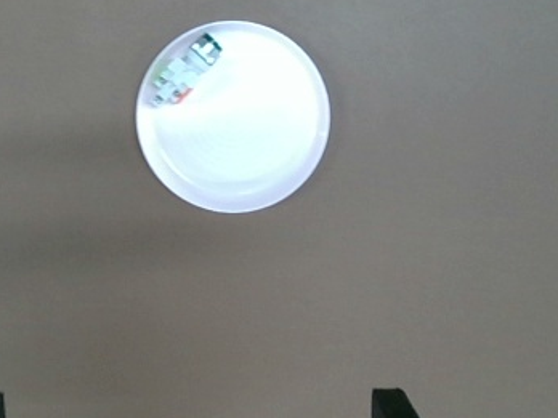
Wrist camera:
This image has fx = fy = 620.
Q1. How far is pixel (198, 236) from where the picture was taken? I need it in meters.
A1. 0.634

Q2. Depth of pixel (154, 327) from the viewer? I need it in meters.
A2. 0.654

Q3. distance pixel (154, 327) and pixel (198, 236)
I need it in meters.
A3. 0.110

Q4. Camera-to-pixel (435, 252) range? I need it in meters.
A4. 0.653

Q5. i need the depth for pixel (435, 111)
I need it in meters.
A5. 0.619

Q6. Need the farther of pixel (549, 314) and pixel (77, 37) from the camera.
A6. pixel (549, 314)

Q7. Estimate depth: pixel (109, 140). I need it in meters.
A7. 0.606

